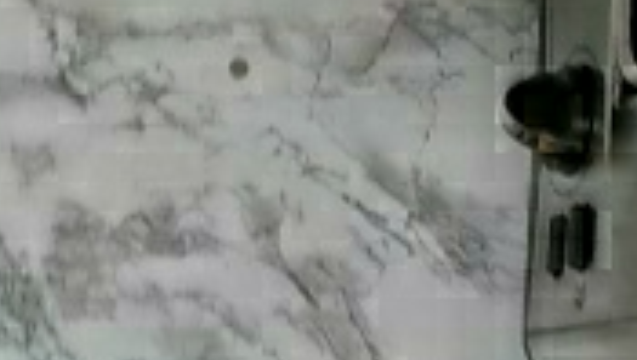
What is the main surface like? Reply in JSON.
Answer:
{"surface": "marble-look", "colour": "pale with grey veins"}
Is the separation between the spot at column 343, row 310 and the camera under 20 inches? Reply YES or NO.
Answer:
YES
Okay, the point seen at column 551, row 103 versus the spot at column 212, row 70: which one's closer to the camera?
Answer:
Looks like the point seen at column 551, row 103.
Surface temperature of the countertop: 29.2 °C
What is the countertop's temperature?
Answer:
29.2 °C
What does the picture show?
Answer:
A blurry view of a pale, grey-veined marble-look surface with a small dark round spot on it, and a grey strip with dark parts along the right edge.
